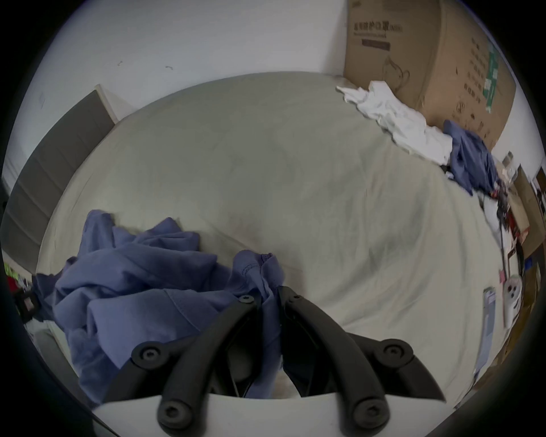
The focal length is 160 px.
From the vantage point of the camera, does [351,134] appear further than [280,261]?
Yes

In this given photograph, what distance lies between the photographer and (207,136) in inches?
10.00

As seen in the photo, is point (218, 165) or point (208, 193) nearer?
point (208, 193)

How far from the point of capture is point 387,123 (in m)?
0.241

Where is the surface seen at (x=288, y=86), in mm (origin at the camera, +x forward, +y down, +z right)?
(396, -414, 49)

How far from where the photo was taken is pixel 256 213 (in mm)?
164

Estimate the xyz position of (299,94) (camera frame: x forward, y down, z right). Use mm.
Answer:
(349, -335, 70)

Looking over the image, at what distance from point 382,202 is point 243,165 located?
0.591ft

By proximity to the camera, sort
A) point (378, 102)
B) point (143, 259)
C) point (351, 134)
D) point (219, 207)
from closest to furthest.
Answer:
point (143, 259) < point (219, 207) < point (351, 134) < point (378, 102)

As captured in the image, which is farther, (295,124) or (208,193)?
(295,124)

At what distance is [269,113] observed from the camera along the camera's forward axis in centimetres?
28.3

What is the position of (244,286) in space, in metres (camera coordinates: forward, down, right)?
(0.116, 0.052, -0.022)

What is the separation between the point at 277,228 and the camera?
0.155 m

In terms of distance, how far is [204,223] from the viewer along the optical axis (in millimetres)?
162

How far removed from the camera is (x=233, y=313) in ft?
0.236

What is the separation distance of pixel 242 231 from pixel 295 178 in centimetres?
8.8

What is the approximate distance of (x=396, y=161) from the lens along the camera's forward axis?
0.656 feet

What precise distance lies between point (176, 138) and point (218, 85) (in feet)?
1.465

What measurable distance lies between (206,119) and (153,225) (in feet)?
0.867

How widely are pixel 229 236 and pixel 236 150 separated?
0.136m

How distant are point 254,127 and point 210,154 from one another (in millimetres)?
96

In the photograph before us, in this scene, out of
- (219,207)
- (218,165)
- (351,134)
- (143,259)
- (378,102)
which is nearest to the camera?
(143,259)

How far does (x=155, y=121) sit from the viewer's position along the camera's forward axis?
0.364m
